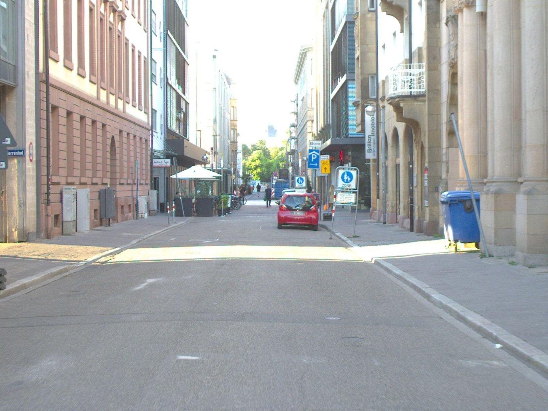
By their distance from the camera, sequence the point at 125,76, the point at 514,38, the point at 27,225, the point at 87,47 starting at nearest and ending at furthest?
the point at 514,38 → the point at 27,225 → the point at 87,47 → the point at 125,76

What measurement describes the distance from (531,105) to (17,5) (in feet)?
48.3

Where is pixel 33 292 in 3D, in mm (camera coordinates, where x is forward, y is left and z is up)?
(19201, 3946, -1410)

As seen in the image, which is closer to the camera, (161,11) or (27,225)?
(27,225)

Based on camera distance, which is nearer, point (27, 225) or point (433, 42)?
point (27, 225)

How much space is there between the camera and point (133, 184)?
171 ft

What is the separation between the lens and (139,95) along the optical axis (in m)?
55.5

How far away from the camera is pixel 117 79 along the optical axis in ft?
157

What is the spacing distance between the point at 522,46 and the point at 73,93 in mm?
17552

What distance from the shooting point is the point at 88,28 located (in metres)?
40.4

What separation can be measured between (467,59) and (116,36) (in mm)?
20221

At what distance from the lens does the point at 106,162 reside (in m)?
45.0

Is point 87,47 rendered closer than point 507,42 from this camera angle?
No

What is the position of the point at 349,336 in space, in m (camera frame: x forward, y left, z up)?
(12.73, -0.81, -1.41)

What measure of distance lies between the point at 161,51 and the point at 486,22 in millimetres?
39898

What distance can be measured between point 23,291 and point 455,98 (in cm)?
1885

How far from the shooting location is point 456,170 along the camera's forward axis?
1345 inches

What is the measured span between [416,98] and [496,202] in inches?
431

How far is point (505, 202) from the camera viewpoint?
2378cm

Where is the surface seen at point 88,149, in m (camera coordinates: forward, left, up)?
(40.13, 6.34, 1.90)

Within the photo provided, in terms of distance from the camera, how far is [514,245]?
78.0ft

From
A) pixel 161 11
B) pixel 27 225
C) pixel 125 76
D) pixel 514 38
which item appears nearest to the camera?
pixel 514 38

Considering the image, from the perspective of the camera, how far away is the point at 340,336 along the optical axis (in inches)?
496
